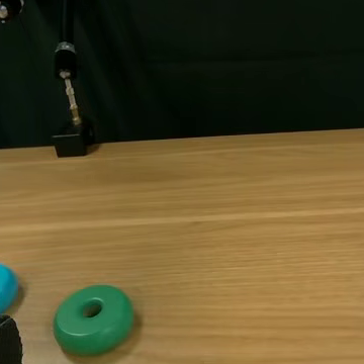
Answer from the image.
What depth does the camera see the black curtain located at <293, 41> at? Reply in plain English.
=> Roughly 65.7 cm from the viewpoint.
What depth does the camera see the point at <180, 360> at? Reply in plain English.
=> Roughly 26.8 cm from the viewpoint.
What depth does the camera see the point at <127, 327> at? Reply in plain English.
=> Roughly 28.5 cm from the viewpoint.
